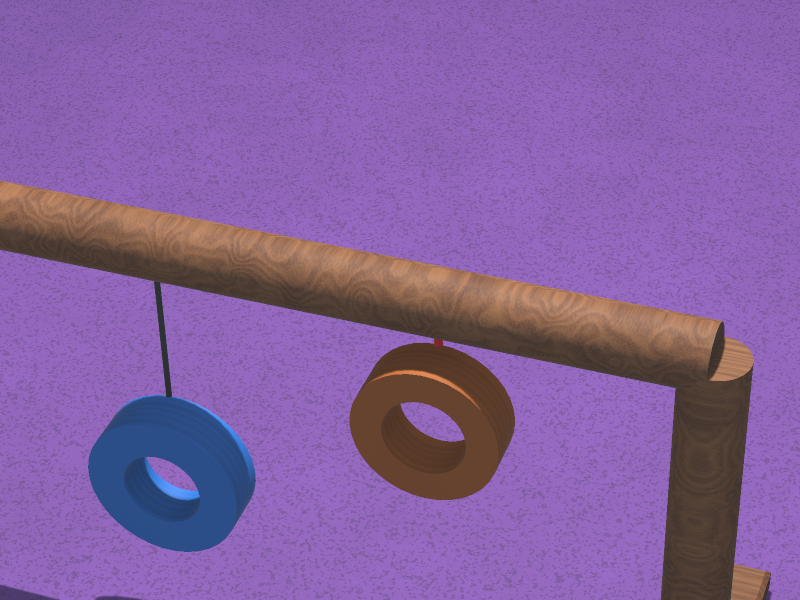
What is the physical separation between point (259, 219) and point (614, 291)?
19.0 cm

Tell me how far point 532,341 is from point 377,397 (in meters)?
0.065

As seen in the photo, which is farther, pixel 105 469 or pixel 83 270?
pixel 83 270

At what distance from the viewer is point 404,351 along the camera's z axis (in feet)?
2.533

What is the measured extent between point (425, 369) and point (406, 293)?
29mm

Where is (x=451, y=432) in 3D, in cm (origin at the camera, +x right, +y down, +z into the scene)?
(2.3, 6.0, 97.6)

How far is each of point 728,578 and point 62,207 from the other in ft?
0.905

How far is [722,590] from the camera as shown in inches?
30.74

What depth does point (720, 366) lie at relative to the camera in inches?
28.63

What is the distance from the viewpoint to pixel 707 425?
2.403ft

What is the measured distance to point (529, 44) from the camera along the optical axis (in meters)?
1.258

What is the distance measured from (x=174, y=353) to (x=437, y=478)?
277 mm

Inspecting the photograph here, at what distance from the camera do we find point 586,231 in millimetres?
1103

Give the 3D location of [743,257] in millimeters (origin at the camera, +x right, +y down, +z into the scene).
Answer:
(171, -21, 1081)

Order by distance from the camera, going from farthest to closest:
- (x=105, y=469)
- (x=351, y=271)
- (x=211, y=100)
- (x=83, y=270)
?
(x=211, y=100) → (x=83, y=270) → (x=105, y=469) → (x=351, y=271)

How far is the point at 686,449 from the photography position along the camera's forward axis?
74.3cm

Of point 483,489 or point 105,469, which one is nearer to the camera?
point 105,469

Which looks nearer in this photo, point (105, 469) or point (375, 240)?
point (105, 469)

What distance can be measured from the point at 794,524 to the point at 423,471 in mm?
215

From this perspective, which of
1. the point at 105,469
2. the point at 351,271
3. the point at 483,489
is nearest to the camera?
the point at 351,271

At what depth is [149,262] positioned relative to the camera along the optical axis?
78.0 centimetres

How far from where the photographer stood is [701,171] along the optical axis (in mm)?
1146

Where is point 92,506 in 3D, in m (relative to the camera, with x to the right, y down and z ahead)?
(-0.133, 0.089, 0.941)
